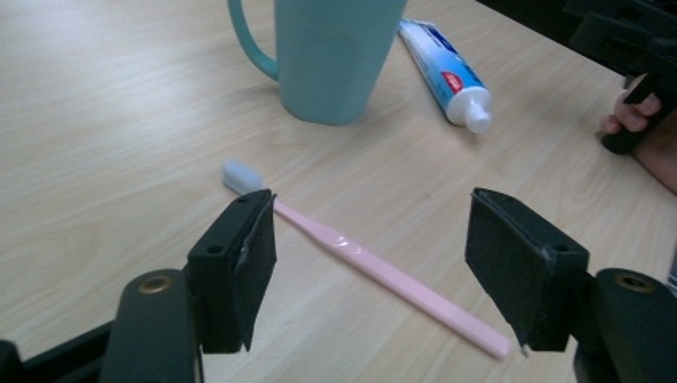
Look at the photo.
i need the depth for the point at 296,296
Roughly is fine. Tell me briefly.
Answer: Close to 7 inches.
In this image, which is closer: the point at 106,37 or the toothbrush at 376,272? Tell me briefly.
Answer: It looks like the toothbrush at 376,272 is nearer.
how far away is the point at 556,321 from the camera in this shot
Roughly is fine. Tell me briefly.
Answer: Looks like 3 inches.
